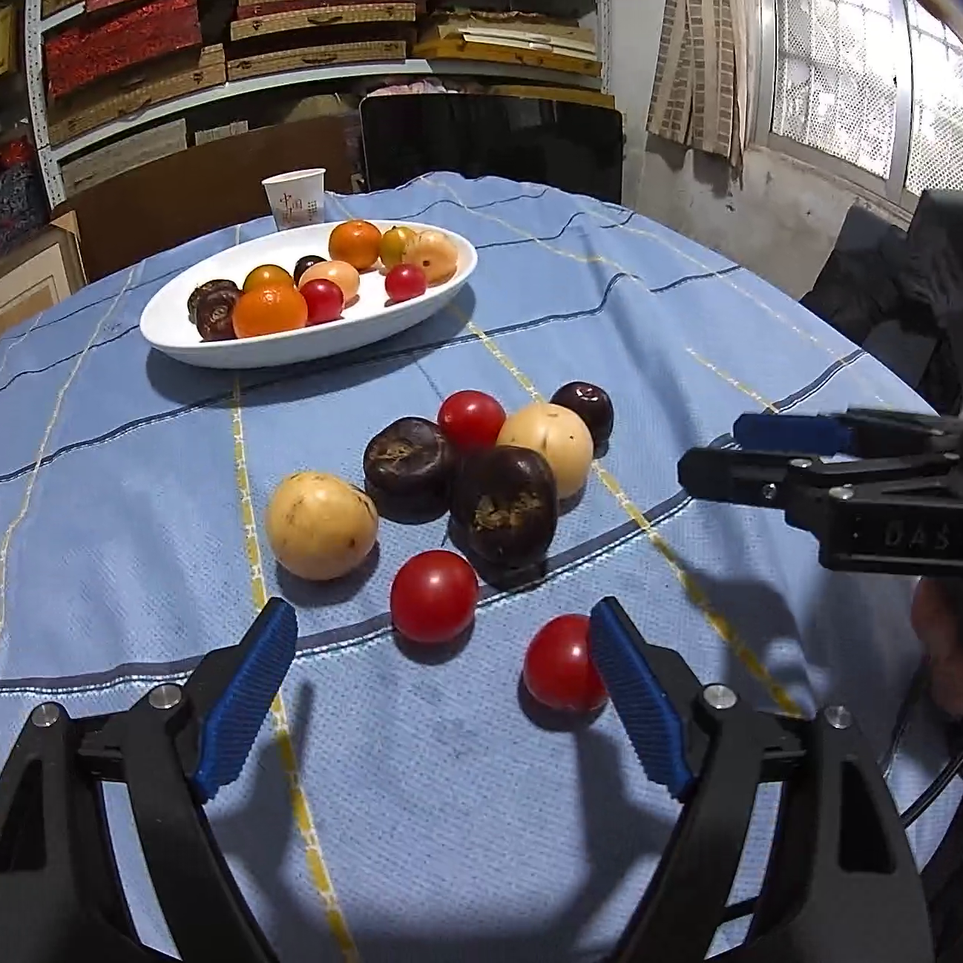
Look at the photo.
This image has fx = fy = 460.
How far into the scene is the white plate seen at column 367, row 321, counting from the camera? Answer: 22.8 cm
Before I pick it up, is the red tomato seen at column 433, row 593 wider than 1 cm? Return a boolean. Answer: true
